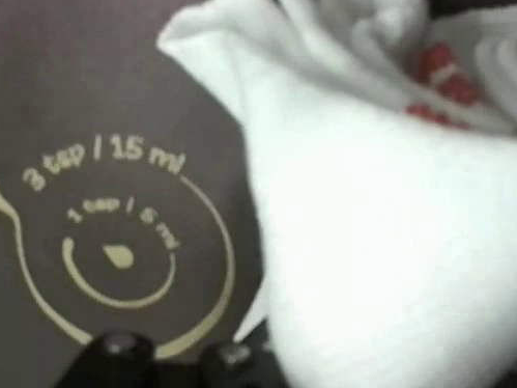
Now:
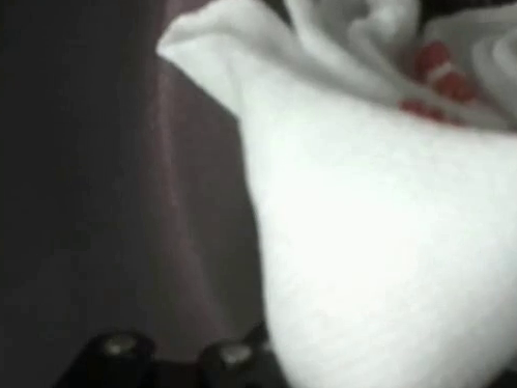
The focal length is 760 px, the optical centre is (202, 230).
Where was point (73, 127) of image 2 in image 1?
out of view
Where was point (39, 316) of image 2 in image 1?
out of view
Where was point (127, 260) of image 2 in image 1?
out of view
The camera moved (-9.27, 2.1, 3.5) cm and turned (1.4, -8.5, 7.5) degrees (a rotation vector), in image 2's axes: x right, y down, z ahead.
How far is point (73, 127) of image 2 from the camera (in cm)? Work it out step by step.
Same point in image 1: out of view, so can't triangulate
Depth ≈ 18.3 cm
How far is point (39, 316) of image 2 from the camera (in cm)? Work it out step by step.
Same point in image 1: out of view, so can't triangulate
Depth ≈ 19.3 cm
